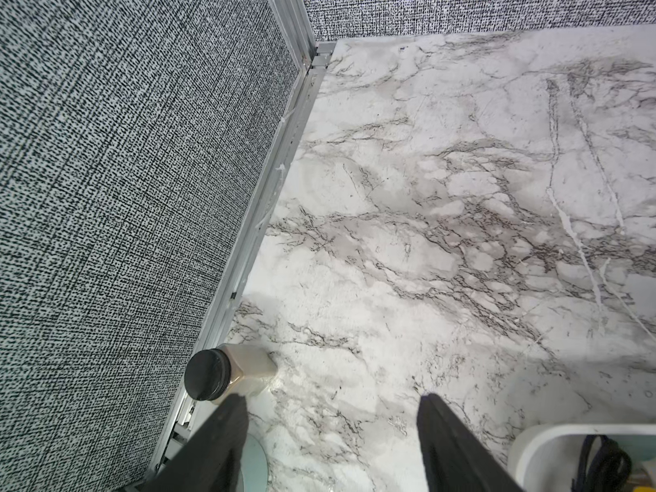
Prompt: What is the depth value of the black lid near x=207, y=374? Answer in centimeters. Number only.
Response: 24.8

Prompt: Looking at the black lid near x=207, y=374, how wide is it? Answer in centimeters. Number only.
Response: 4.2

